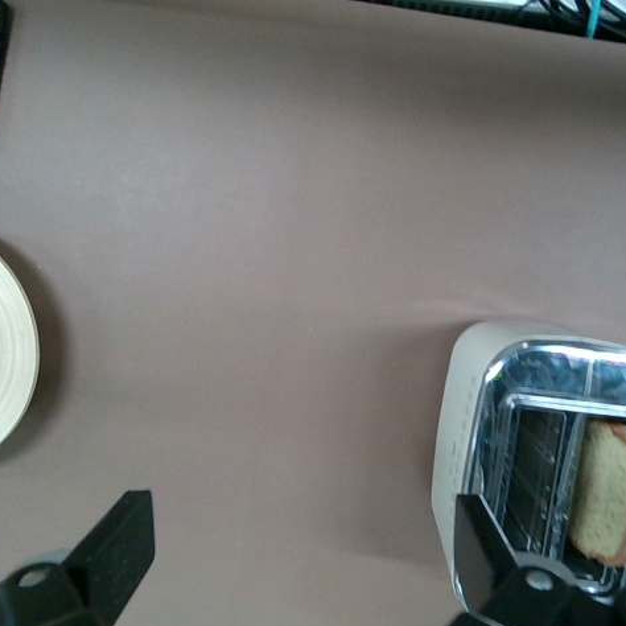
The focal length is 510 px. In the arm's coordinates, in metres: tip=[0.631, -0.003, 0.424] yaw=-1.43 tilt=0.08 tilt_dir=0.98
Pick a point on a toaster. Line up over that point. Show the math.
Toaster: pixel (526, 382)
Spot straight below the gripper: (352, 347)
Error right in the picture ~ 0.143 m
Error up in the picture ~ -0.007 m
Picture right, in the arm's axes = (cos(yaw), sin(yaw)) = (cos(-1.43), sin(-1.43)) = (0.140, -0.990)
Picture up, in the arm's axes = (-sin(yaw), cos(yaw)) = (0.990, 0.140)
Move = error right * picture right + error up * picture up = 0.143 * (0.140, -0.990) + (-0.007) * (0.990, 0.140) = (0.013, -0.143) m
New position = tip + move = (0.631, -0.003) + (0.013, -0.143) = (0.644, -0.146) m
Distance to move = sqrt(0.013**2 + (-0.143)**2) = 0.144 m
Lined up before the move (within 0.02 m)? 0.144 >= 0.02, so no
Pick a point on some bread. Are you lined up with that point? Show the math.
Bread: pixel (613, 501)
Spot straight below the gripper: (352, 347)
Error right in the picture ~ 0.203 m
Error up in the picture ~ -0.094 m
Picture right, in the arm's axes = (cos(yaw), sin(yaw)) = (cos(-1.43), sin(-1.43)) = (0.140, -0.990)
Picture up, in the arm's axes = (-sin(yaw), cos(yaw)) = (0.990, 0.140)
Move = error right * picture right + error up * picture up = 0.203 * (0.140, -0.990) + (-0.094) * (0.990, 0.140) = (-0.065, -0.214) m
New position = tip + move = (0.631, -0.003) + (-0.065, -0.214) = (0.566, -0.217) m
Distance to move = sqrt((-0.065)**2 + (-0.214)**2) = 0.224 m
Lined up (within 0.02 m)? 0.224 >= 0.02, so no
